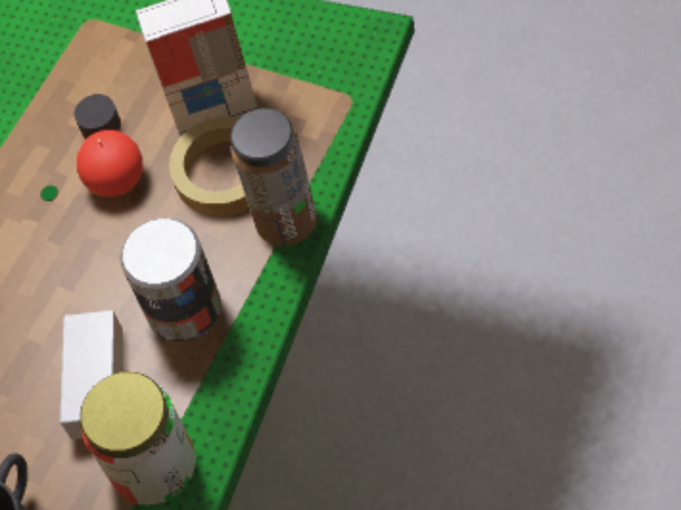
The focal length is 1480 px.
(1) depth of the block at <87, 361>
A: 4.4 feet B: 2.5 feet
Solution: A
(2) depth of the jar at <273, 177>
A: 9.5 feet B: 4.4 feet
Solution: B
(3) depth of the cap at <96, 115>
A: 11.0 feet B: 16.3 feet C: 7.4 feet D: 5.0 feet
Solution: D
